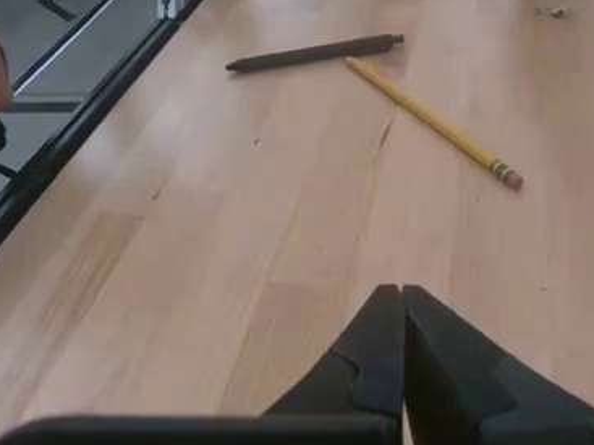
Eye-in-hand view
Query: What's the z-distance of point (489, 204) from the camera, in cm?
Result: It's roughly 28.2 centimeters from the lens.
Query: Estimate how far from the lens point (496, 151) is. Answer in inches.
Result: Roughly 12.2 inches.
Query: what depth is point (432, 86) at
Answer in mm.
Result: 369 millimeters or so.
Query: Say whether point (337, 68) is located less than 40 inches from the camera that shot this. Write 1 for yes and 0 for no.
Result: 1
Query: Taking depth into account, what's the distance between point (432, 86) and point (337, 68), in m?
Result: It's about 0.080 meters.
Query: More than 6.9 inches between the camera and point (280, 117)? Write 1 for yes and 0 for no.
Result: 1
